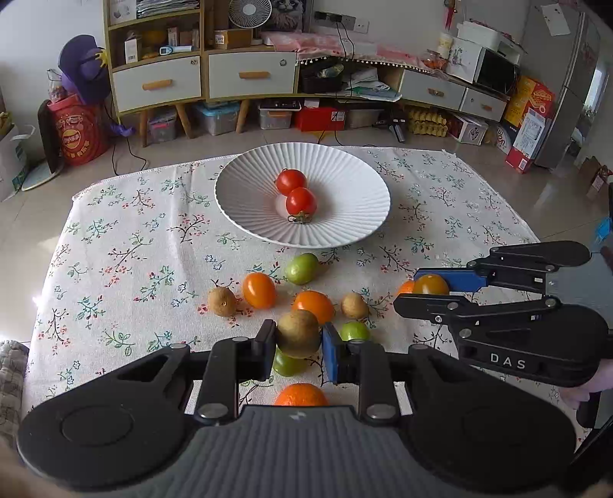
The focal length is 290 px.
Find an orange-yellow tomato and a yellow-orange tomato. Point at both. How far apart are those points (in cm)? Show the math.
Orange-yellow tomato: pixel (428, 284), depth ≈ 17.9 cm
Yellow-orange tomato: pixel (258, 289), depth ≈ 25.1 cm
Difference across the image ≈ 12.4 cm
Depth difference = 25.1 − 17.9 = 7.2 cm
Total distance = √(difference across the image² + depth difference²) = √(12.4² + 7.2²) = 14.3 cm
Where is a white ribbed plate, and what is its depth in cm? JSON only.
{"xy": [352, 194], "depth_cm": 35.2}
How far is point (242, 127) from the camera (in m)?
1.160
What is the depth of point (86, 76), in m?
0.711
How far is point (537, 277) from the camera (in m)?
0.135
